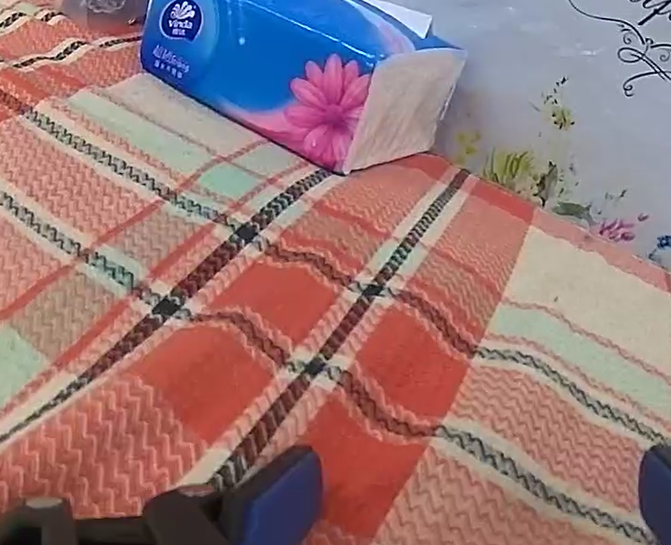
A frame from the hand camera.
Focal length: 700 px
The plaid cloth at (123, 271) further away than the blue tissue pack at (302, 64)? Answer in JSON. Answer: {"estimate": false}
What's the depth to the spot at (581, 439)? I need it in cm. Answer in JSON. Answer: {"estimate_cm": 20.0}
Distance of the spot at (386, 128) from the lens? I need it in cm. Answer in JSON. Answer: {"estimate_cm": 31.4}
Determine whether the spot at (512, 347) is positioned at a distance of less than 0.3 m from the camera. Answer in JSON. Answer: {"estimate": true}
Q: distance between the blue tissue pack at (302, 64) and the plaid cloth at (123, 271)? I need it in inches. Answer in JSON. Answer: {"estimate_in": 5.3}
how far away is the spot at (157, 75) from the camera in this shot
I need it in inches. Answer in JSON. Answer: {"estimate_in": 13.1}
